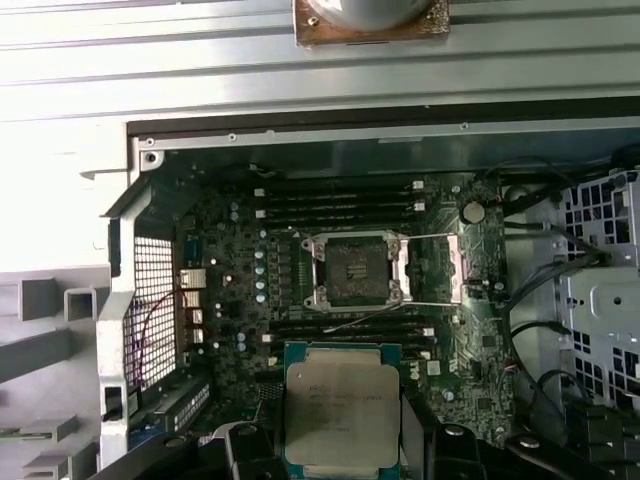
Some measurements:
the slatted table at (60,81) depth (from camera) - 42 centimetres
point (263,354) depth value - 38 centimetres
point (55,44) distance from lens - 42 centimetres
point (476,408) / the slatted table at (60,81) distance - 54 centimetres
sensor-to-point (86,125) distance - 41 centimetres
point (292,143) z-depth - 24 centimetres
